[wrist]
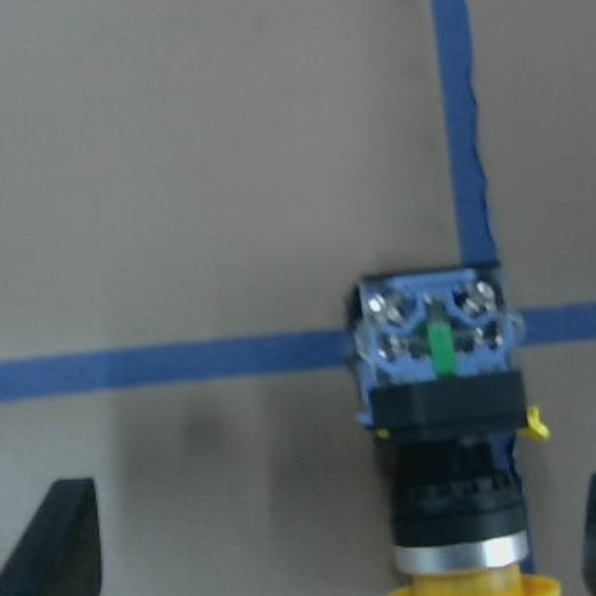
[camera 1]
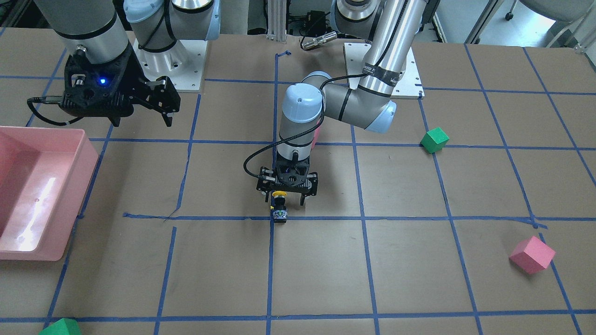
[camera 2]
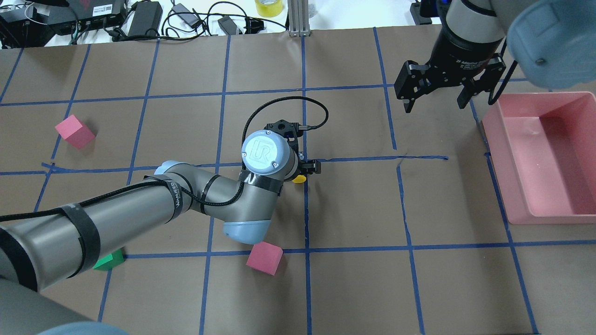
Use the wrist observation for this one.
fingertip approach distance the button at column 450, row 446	2 cm
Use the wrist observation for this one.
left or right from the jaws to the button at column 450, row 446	right
